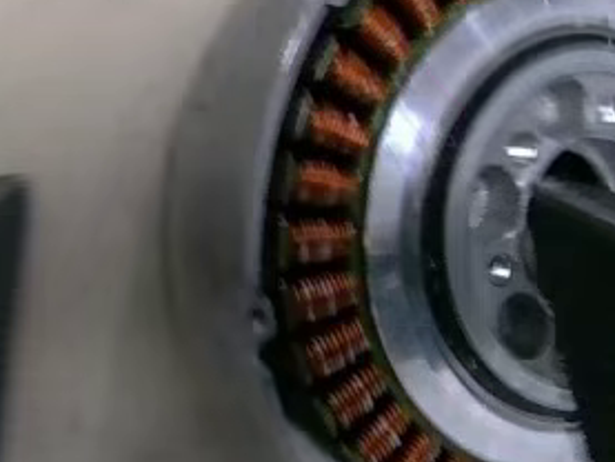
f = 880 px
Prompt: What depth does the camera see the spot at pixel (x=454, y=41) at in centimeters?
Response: Its depth is about 10.6 cm.

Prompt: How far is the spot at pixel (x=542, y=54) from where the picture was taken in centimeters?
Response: 11.1 cm.

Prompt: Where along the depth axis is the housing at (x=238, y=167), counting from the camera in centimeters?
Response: I'd estimate 10.6 cm.

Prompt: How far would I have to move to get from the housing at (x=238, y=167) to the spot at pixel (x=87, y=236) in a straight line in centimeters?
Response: ~2.0 cm

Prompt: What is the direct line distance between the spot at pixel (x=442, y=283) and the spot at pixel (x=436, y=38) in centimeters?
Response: Close to 2.9 cm.

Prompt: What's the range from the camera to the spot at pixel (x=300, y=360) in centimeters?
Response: It's 10.7 cm away.

